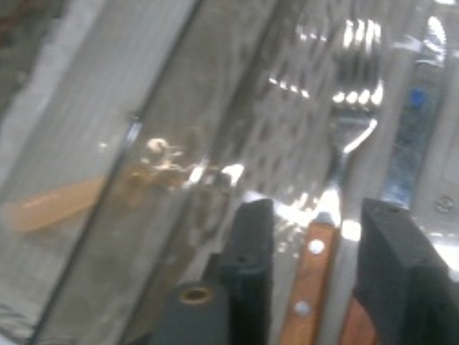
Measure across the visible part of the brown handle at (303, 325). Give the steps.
True span ≈ 1.5 cm
Endpoints: (284, 321), (318, 328)
Apparent span = √((318 - 284)² + (328 - 321)²) = 35 px
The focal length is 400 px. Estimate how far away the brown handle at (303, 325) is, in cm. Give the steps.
Distance = focal length × true span / apparent span = 400 × 1.5 / 35 = 17.1 cm
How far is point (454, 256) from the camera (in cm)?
17.2
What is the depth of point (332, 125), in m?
0.207
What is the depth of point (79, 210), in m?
0.226
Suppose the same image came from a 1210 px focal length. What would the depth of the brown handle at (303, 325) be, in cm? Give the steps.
Distance = focal length × true span / apparent span = 1210 × 1.5 / 35 = 51.9 cm
